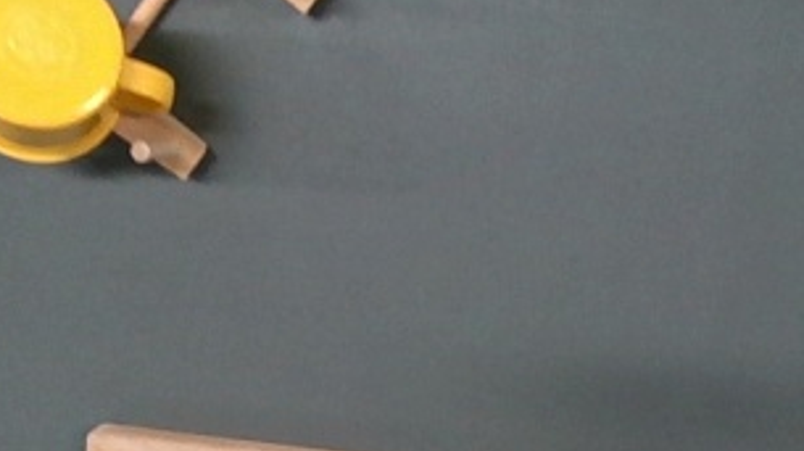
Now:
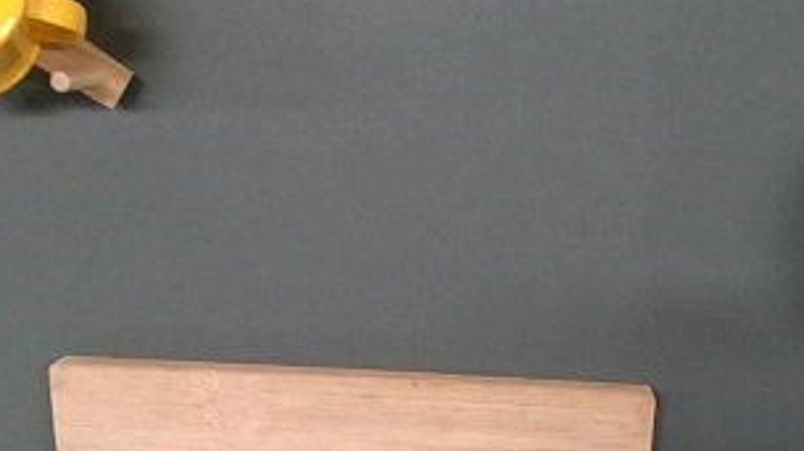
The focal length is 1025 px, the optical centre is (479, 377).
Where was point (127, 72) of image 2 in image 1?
[203, 144]
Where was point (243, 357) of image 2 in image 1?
[290, 439]
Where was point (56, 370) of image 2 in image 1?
[94, 438]
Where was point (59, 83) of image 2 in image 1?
[139, 153]
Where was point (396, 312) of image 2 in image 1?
[452, 406]
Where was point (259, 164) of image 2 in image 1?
[327, 246]
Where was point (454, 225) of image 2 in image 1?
[520, 323]
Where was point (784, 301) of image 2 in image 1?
out of view
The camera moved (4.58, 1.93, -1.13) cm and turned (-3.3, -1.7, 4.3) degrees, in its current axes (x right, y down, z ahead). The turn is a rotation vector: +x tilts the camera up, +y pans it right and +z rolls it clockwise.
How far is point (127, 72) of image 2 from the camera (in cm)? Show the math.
Same point in image 1: (203, 144)
Lens distortion: small
Corrected for the turn = (203, 144) rotated by (3.3, 1.7, -4.3) degrees = (213, 104)
Parallax in x = 213 - 127 = 86 px
Pixels from centre = 213 - 479 = -266 px
Depth = (focal length × move right - pixels from centre × move ahead) / parallax = (1025 × 4.58 - (-266) × (-1.13)) / 86 = (4694.5 - 300.58) / 86 = 4393.92 / 86 = 51.1 cm
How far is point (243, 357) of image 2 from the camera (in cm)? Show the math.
Same point in image 1: (290, 439)
Lens distortion: small
Corrected for the turn = (290, 439) rotated by (3.3, 1.7, -4.3) degrees = (325, 393)
Parallax in x = 325 - 243 = 82 px
Pixels from centre = 325 - 479 = -154 px
Depth = (focal length × move right - pixels from centre × move ahead) / parallax = (1025 × 4.58 - (-154) × (-1.13)) / 82 = (4694.5 - 174.02) / 82 = 4520.48 / 82 = 55.1 cm
